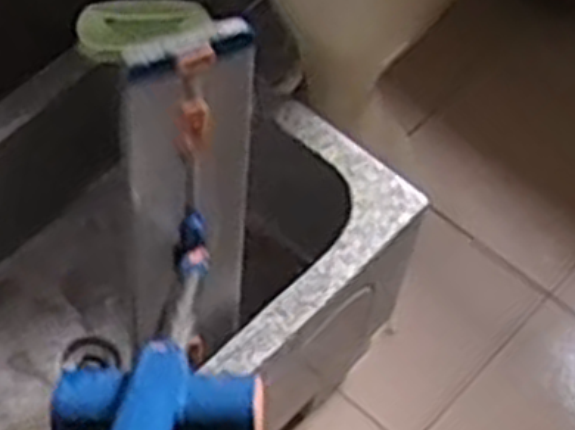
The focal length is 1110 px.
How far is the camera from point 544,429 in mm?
1435

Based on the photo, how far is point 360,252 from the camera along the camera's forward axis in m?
1.063

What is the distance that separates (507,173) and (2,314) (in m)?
0.773

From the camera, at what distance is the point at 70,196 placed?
1.242 metres

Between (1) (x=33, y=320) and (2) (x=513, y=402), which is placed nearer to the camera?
(1) (x=33, y=320)

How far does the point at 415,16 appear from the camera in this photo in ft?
4.121

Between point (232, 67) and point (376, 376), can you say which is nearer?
point (232, 67)

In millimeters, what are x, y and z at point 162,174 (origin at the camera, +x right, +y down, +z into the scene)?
(-97, -31, 858)

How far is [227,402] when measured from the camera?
666mm

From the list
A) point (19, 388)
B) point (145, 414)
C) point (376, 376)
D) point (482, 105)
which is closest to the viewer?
point (145, 414)

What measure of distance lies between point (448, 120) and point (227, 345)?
2.412ft

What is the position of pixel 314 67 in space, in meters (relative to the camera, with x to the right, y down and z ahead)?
(0.032, -0.175, 1.327)

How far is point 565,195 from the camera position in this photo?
163.4 centimetres

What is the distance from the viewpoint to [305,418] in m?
1.377

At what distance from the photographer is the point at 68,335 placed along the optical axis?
120.6 centimetres

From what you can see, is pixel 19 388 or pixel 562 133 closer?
pixel 19 388

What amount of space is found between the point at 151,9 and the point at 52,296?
0.334 meters

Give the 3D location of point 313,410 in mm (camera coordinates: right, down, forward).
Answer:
(32, 243, 1378)

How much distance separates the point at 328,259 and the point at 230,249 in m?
0.129

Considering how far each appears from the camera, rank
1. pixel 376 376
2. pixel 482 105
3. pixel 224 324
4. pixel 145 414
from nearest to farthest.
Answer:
pixel 145 414, pixel 224 324, pixel 376 376, pixel 482 105

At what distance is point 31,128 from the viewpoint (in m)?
1.158

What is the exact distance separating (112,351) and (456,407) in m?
0.471

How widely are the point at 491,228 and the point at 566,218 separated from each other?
158 mm
